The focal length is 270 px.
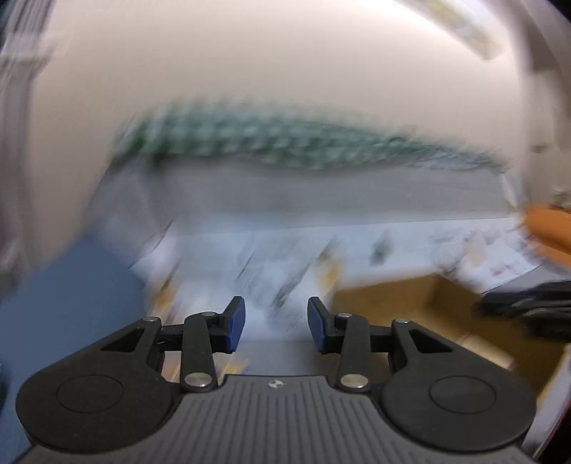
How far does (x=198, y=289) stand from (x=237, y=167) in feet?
0.950

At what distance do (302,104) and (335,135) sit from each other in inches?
7.29

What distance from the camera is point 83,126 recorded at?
58.5cm

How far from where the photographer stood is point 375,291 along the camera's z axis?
43.4 cm

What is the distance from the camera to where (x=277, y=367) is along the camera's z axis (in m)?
0.388

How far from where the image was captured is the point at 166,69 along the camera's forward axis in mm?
612

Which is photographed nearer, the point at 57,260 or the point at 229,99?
the point at 57,260

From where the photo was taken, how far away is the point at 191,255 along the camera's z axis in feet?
1.814

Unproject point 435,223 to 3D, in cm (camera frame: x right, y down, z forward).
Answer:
(52.2, -5.2, 77.2)

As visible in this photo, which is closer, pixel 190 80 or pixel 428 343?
pixel 428 343

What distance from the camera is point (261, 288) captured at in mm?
602

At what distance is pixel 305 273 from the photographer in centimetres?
64.2

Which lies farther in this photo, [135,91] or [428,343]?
[135,91]

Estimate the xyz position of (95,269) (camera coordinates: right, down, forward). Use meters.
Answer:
(-0.278, 0.046, 0.334)

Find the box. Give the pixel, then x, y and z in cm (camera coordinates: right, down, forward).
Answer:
[410, 303], at (26.8, 13.1, 48.0)

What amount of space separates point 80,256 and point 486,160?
4.789 ft

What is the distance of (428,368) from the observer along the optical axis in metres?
0.057

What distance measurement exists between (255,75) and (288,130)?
0.256m
